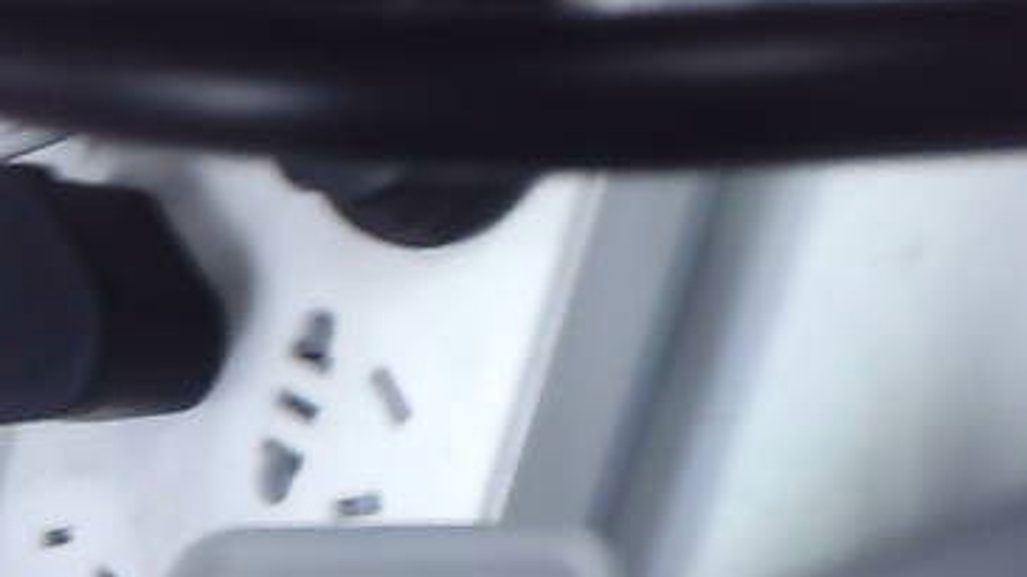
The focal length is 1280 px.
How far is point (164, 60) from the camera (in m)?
0.07
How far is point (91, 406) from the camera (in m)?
0.16
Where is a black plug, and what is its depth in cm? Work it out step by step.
Position in the image: (71, 294)
Edge pixels: (58, 177), (72, 419)
Span in the image = √((72 - 58)² + (419 - 177)²) = 242 px
True span ≈ 3.1 cm
Distance = focal length · true span / span in the image = 1280 · 3.1 / 242 = 16.4 cm
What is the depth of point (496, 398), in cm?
13.7
